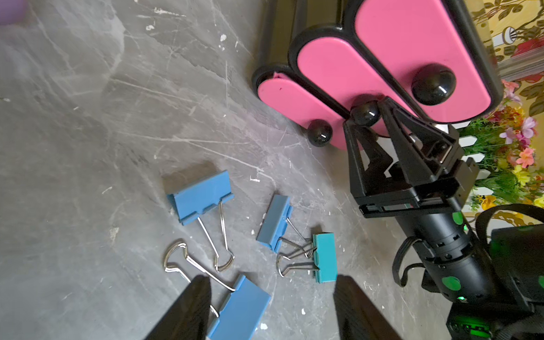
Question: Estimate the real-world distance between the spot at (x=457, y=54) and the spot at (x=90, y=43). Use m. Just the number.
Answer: 0.281

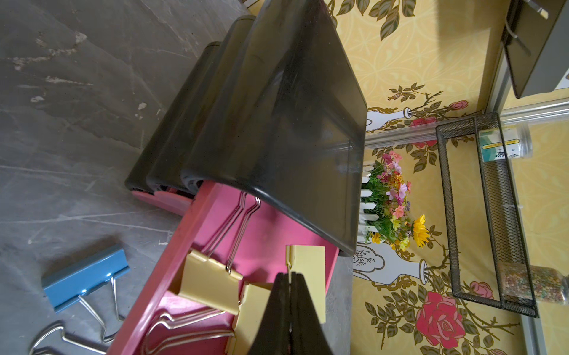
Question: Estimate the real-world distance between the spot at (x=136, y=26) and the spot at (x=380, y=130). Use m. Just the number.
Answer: 0.743

